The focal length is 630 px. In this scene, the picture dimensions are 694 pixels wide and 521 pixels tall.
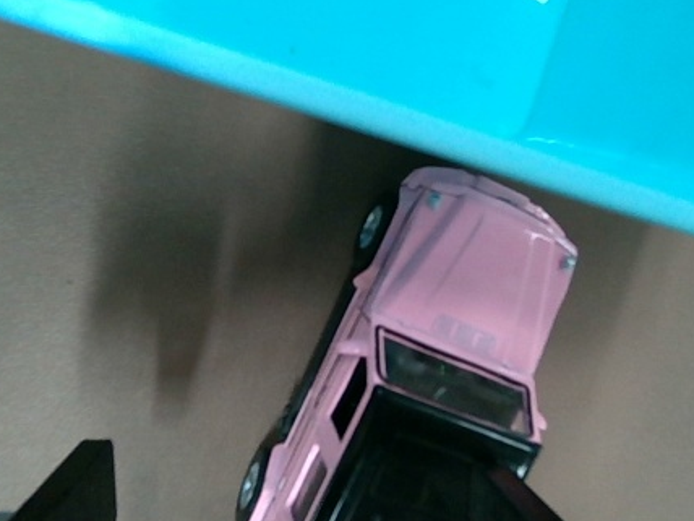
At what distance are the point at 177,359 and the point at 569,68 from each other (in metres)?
0.132

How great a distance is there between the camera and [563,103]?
159 mm

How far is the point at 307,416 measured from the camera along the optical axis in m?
0.160

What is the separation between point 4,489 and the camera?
178 mm

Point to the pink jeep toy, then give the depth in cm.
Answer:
(446,323), 14.8 cm

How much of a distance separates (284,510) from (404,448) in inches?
1.51

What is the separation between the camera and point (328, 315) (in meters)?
0.182

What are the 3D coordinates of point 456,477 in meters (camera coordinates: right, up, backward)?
(0.023, -0.046, -0.136)

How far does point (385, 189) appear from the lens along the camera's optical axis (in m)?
0.177

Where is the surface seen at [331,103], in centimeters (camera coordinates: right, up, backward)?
(-0.3, 3.2, -12.8)

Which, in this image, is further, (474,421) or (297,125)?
(297,125)

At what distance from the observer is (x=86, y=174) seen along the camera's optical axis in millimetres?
163

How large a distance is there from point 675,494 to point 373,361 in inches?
5.55

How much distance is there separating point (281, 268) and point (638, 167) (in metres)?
0.096

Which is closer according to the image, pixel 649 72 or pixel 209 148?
pixel 649 72

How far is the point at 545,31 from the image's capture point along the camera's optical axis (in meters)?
0.172

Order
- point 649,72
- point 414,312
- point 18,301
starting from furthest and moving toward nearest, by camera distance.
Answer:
point 18,301, point 414,312, point 649,72

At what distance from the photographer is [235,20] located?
0.160 metres
